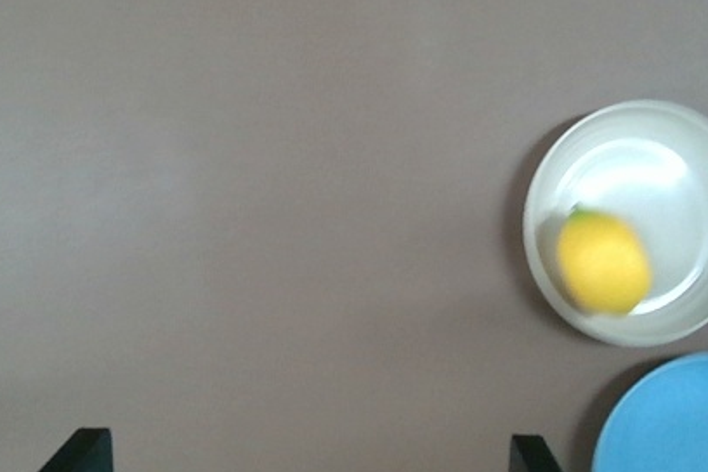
- the lemon width: 6.8 centimeters.
- the lemon camera range: 51.0 centimeters.
